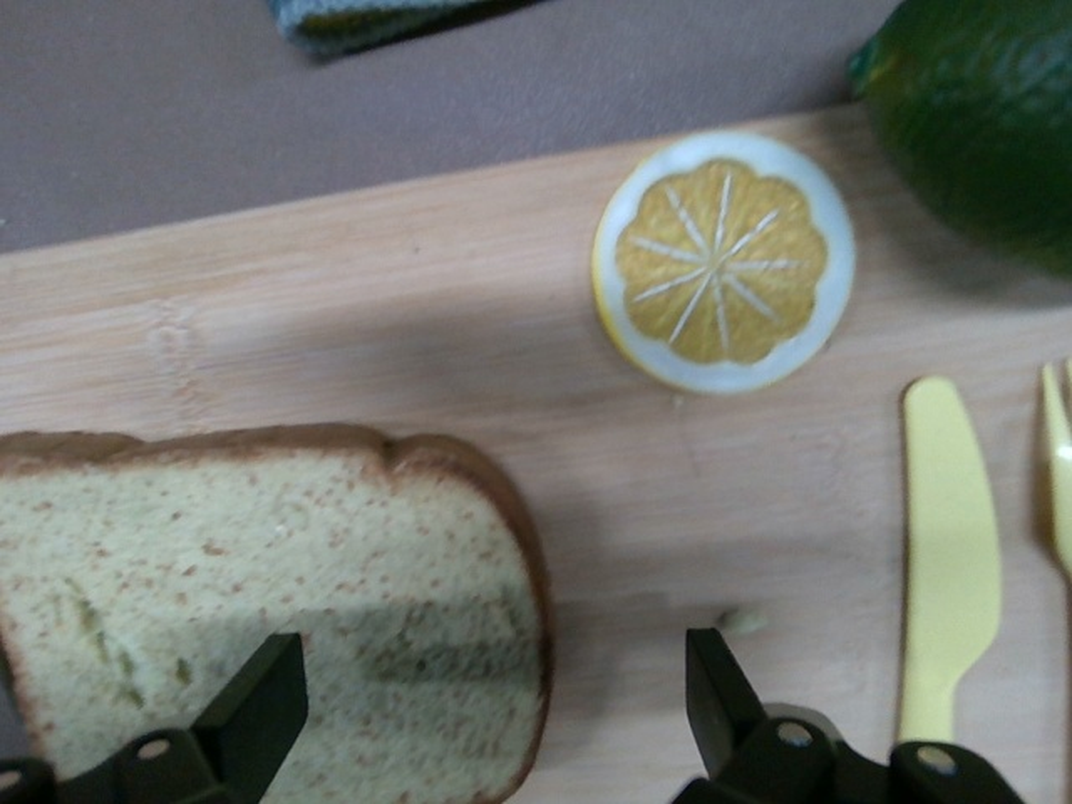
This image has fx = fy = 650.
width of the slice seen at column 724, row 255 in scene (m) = 0.058
